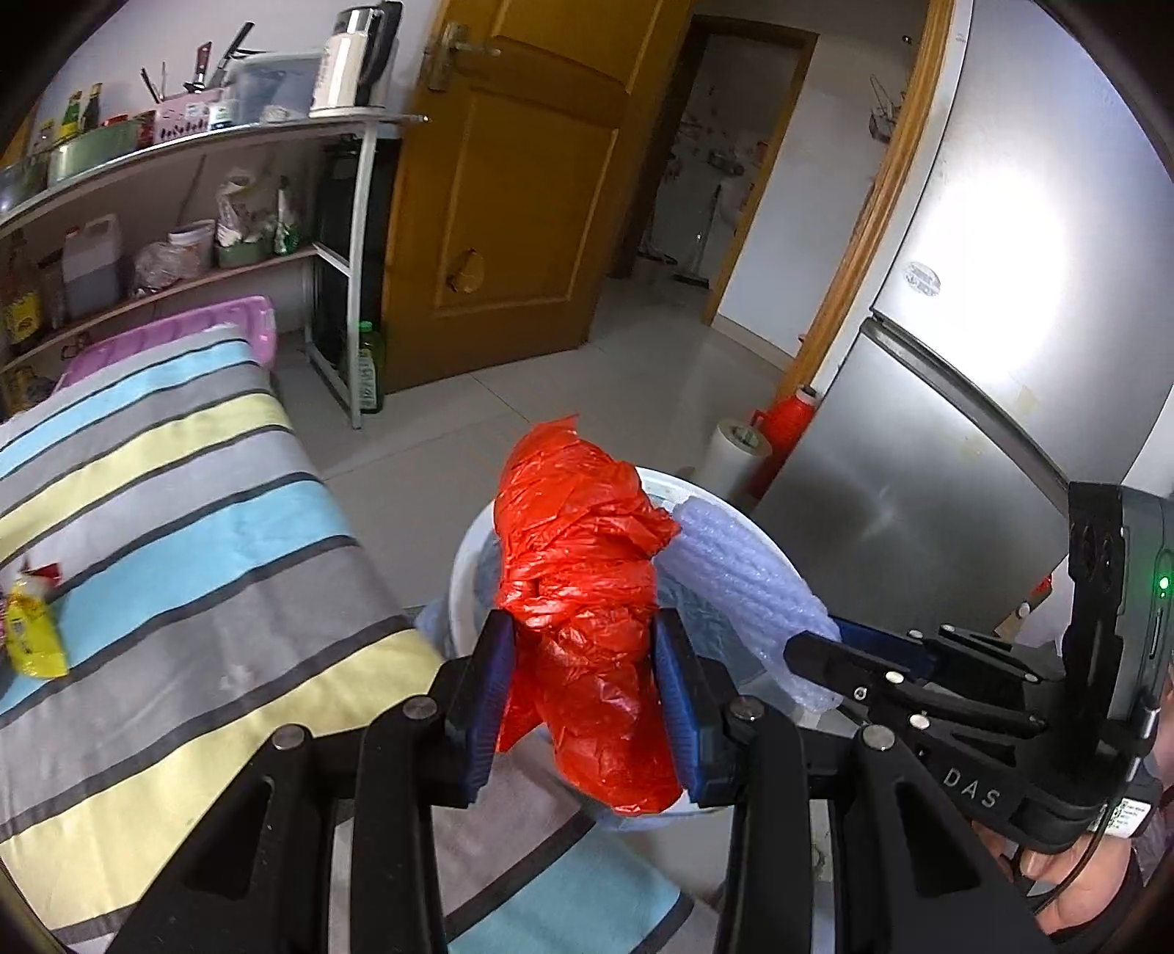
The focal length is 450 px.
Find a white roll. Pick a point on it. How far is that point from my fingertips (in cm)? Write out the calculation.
Where the fingertips would meet: pixel (580, 621), depth ≈ 13.1 cm
White roll: pixel (735, 452), depth ≈ 87.8 cm
Ahead = object depth - fingertip depth = 87.8 - 13.1 = 74.7 cm
Right of the fingertips ≈ 31.5 cm
Down from the fingertips ≈ -14.0 cm
Total distance = √(ahead² + right² + down²) = √(74.7² + 31.5² + (-14.0)²) = 82.3 cm
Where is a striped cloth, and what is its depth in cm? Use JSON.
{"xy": [221, 607], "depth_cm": 13.9}
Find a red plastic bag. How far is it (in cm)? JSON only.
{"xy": [580, 531], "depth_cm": 11.6}
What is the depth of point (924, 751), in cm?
8.0
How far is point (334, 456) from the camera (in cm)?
91.6
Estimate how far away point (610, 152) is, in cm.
104.9
